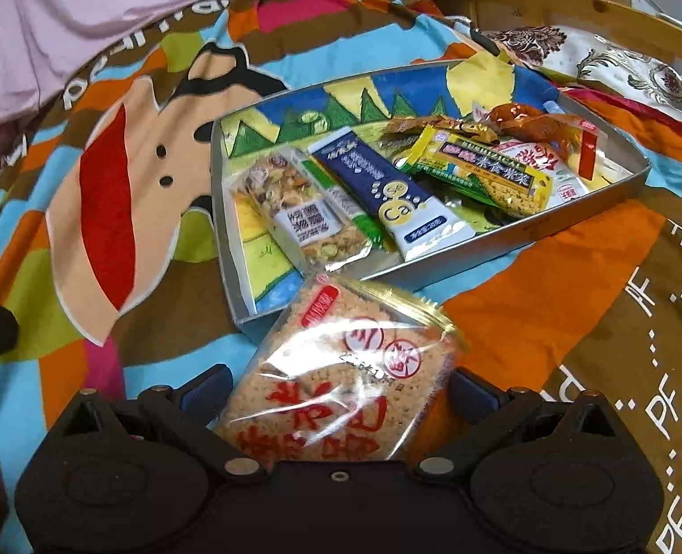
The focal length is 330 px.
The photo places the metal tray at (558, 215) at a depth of 17.7 cm.
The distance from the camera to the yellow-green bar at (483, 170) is 21.0 cm.
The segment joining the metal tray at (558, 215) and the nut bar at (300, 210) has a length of 16.5 cm.
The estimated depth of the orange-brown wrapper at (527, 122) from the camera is 22.0 cm.
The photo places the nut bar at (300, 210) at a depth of 20.0 cm.
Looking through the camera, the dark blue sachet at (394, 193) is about 21.2 cm away.
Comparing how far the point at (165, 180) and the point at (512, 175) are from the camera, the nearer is the point at (512, 175).
